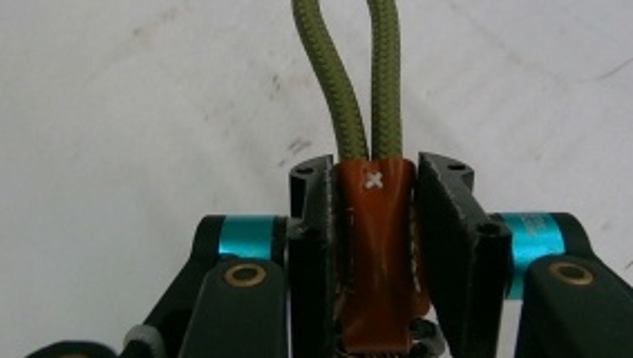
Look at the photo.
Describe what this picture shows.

A black gripper with teal parts has its jaws around a brown, leather-like piece with a green cord loop coming out of it, against a whitish surface.

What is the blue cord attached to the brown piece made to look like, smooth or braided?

It's braided, but the cord is green, not blue.

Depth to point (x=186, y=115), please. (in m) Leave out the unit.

0.205

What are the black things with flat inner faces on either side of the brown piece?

They are the jaws of the gripper.

